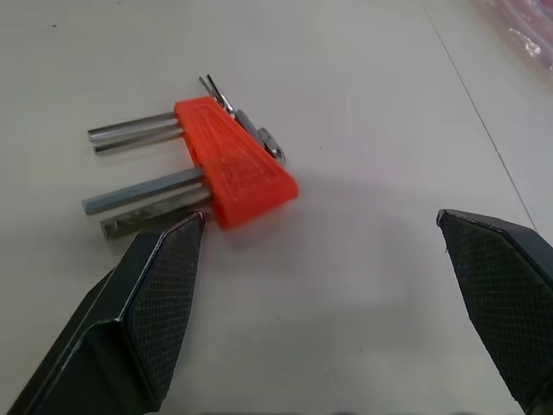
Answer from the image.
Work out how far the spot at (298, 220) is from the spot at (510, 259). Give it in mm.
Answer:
65 mm
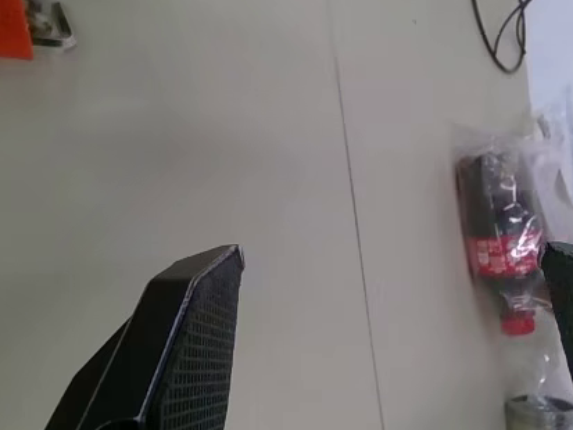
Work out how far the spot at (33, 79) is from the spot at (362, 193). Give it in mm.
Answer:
215 mm
